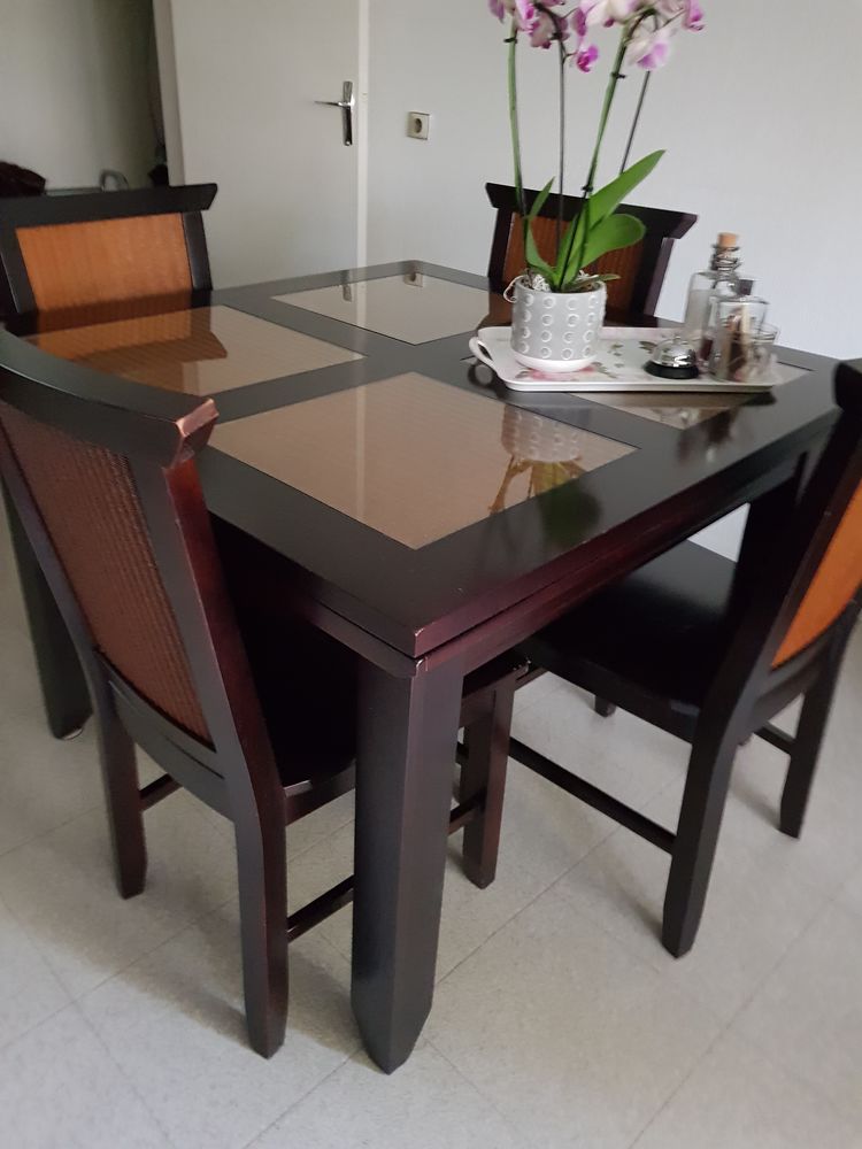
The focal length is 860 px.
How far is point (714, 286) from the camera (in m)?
1.383
